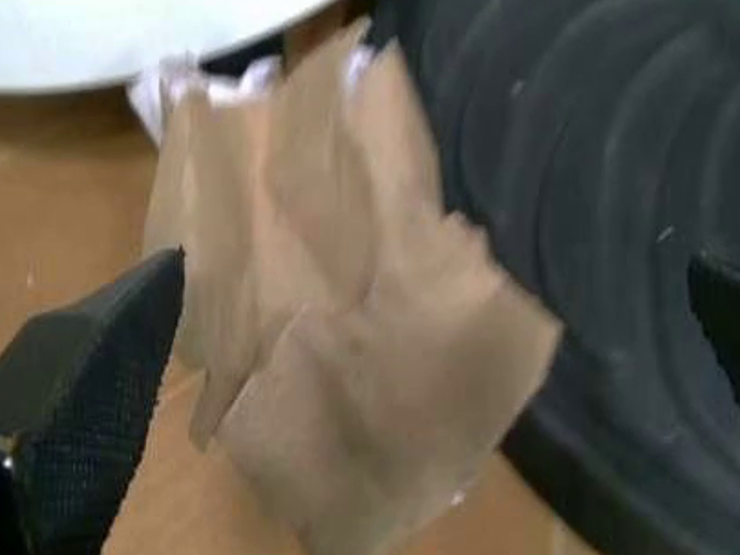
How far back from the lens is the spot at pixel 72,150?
Looks like 29.6cm.
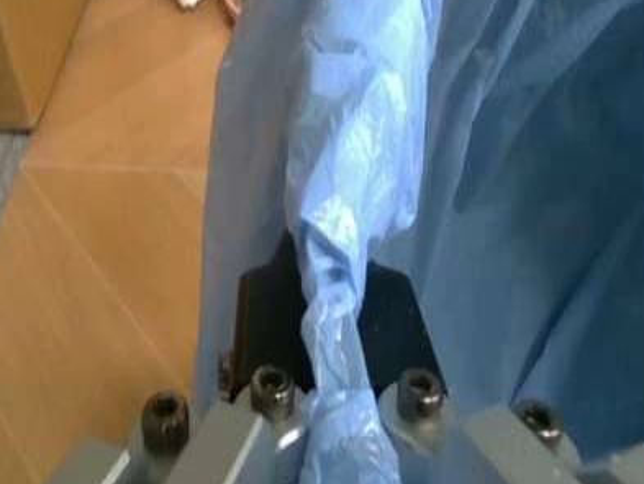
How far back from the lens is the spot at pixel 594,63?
Looks like 20.3cm.
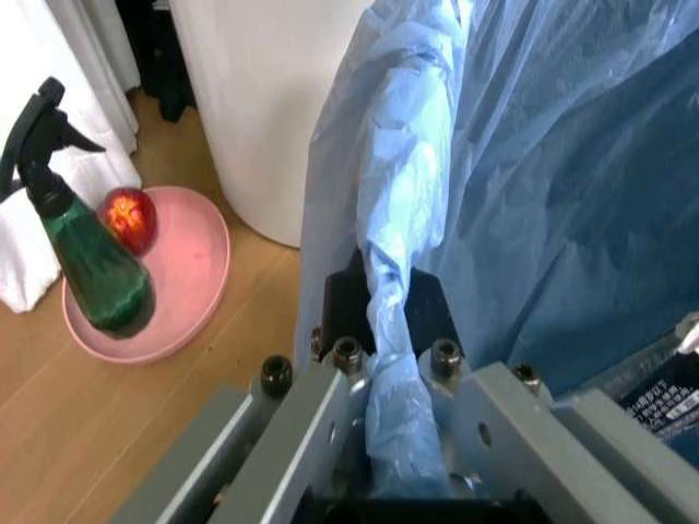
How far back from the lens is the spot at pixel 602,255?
Looks like 21.5cm.
